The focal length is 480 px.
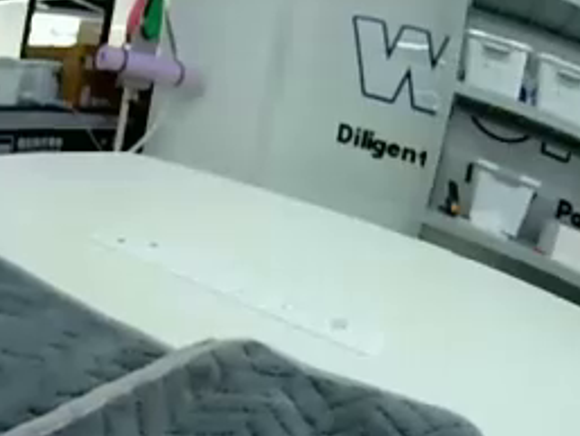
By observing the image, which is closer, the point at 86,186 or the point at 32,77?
the point at 86,186

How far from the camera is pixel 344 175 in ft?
8.912

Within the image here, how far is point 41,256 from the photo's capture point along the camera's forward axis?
377mm

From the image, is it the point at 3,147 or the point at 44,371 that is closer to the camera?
the point at 44,371

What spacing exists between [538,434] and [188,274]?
33.8 cm

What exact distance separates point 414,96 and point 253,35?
96.9cm

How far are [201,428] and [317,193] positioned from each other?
261.5 centimetres

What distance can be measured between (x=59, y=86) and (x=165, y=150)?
781mm

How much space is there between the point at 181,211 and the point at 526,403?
510 mm

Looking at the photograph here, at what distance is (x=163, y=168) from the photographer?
1046 mm

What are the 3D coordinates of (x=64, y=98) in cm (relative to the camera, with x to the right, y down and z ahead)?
(-133.0, -77.3, 263.6)

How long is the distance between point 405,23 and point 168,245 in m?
2.450

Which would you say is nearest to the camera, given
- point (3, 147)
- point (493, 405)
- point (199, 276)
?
point (493, 405)

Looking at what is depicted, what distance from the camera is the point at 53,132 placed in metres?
2.304

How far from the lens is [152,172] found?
95.9 cm

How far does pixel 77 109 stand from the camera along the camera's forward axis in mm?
2527

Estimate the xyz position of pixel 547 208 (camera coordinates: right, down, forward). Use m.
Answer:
(1.438, -0.095, 2.369)

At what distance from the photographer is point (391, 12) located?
2521mm

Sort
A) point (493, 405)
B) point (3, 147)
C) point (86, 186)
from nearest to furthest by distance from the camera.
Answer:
point (493, 405) → point (86, 186) → point (3, 147)

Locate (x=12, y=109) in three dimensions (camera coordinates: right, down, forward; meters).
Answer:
(-1.326, -0.582, 2.037)

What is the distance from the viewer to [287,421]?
7.09 inches

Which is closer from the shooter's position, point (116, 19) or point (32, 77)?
point (32, 77)

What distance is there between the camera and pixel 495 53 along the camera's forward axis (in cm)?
182.5
